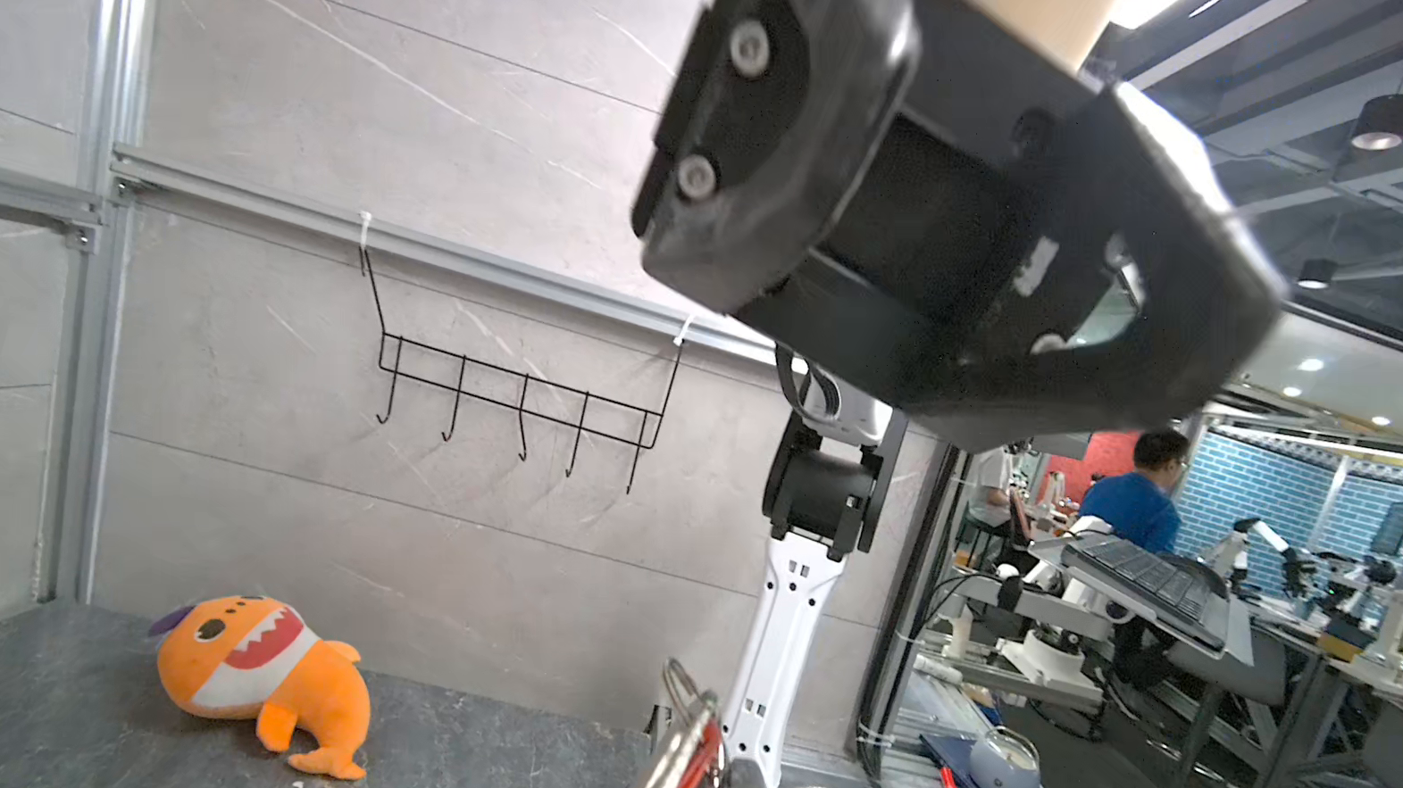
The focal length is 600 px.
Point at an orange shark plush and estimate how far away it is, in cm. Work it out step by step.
Pixel: (244, 663)
Opposite edges: (161, 619), (367, 726)
Apparent size = sqrt((367 - 161)^2 + (726 - 619)^2) = 232 px
True size: about 21.7 cm
Depth = focal length * true size / apparent size = 600 * 21.7 / 232 = 56.1 cm
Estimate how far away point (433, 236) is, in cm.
69.7
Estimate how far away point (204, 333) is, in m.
0.70
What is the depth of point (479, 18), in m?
0.67
